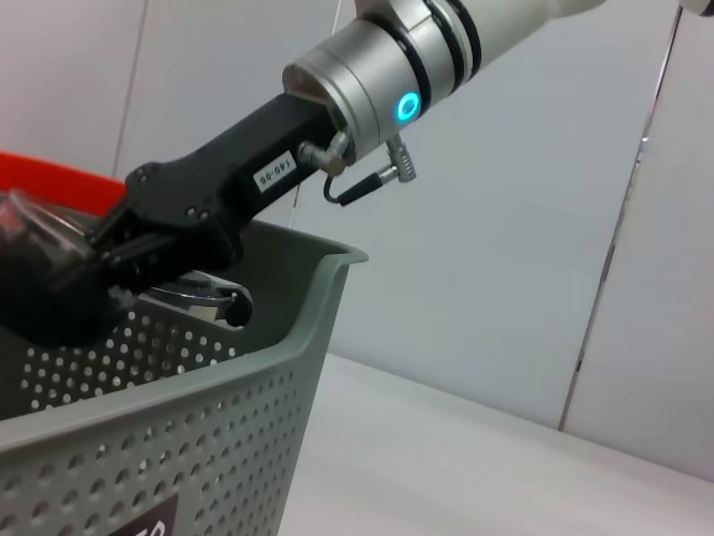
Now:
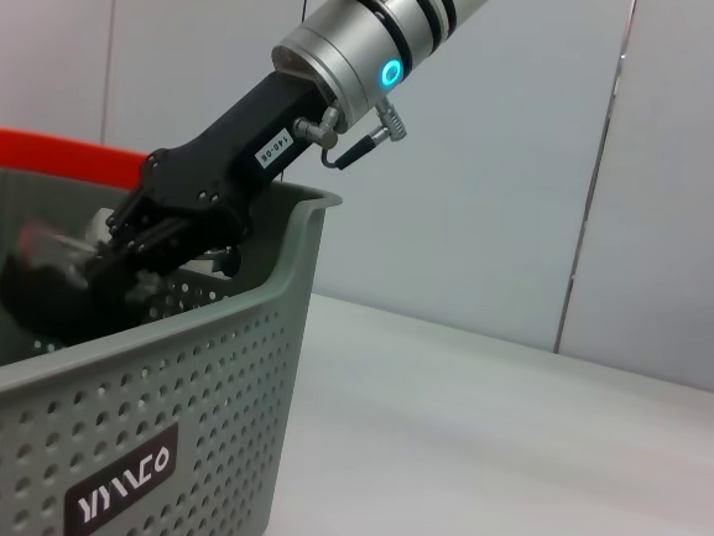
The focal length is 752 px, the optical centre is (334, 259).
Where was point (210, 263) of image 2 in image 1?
[214, 310]
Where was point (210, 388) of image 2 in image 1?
[216, 454]
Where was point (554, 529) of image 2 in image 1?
out of view
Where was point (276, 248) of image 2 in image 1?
[291, 302]
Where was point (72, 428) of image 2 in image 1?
[63, 497]
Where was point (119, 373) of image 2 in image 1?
[121, 435]
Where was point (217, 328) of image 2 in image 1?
[230, 388]
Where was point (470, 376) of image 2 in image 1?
[474, 450]
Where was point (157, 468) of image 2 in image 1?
out of view
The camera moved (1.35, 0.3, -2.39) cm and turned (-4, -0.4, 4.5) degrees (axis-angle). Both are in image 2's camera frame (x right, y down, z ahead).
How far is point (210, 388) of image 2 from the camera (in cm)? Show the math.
Match in image 1: (216, 454)
Lens distortion: small
Without the rotation = (216, 454) rotated by (4, 0.4, -4.5) degrees = (237, 407)
Shift in x = 237 - 210 = 27 px
Pixels from centre = 237 - 334 = -97 px
Depth = (focal length * move right - pixels from centre * move ahead) / shift = (752 * 1.35 - (-97) * (-2.39)) / 27 = (1015.2 - 231.83) / 27 = 783.37 / 27 = 29.0 cm
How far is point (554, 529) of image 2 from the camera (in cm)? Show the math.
Match in image 1: out of view, so can't triangulate
Depth by eye ≈ 47.4 cm
